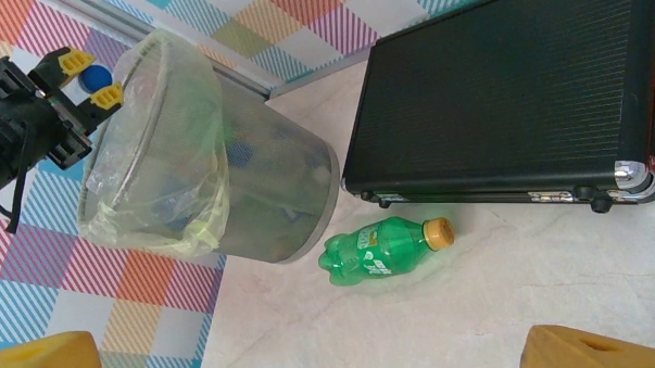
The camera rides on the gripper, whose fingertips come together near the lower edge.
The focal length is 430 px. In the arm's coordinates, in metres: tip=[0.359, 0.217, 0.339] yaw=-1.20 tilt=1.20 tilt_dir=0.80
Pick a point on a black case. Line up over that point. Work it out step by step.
Black case: at (514, 98)
Spot straight below the gripper: below the image
Error right in the image: about -0.007 m
Error up in the image: about 0.243 m
Image right, in the arm's axes = (cos(yaw), sin(yaw)) = (cos(-1.20), sin(-1.20)) = (0.362, -0.932)
Image up, in the arm's axes = (-sin(yaw), cos(yaw)) = (0.932, 0.362)
Move = error right * image right + error up * image up = -0.007 * (0.362, -0.932) + 0.243 * (0.932, 0.362) = (0.224, 0.094) m
Goal = tip + move = (0.359, 0.217) + (0.224, 0.094) = (0.583, 0.311) m
Distance to move = sqrt(0.224^2 + 0.094^2) = 0.243 m
Lined up before the move (within 0.02 m)? 0.243 >= 0.02, so no
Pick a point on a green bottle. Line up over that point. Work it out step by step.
Green bottle: at (390, 246)
Spot straight below the gripper: below the image
Error right in the image: about -0.168 m
Error up in the image: about 0.163 m
Image right, in the arm's axes = (cos(yaw), sin(yaw)) = (cos(-1.20), sin(-1.20)) = (0.362, -0.932)
Image up, in the arm's axes = (-sin(yaw), cos(yaw)) = (0.932, 0.362)
Move = error right * image right + error up * image up = -0.168 * (0.362, -0.932) + 0.163 * (0.932, 0.362) = (0.091, 0.216) m
Goal = tip + move = (0.359, 0.217) + (0.091, 0.216) = (0.450, 0.433) m
Distance to move = sqrt(0.091^2 + 0.216^2) = 0.234 m
Lined up before the move (within 0.02 m)? 0.234 >= 0.02, so no
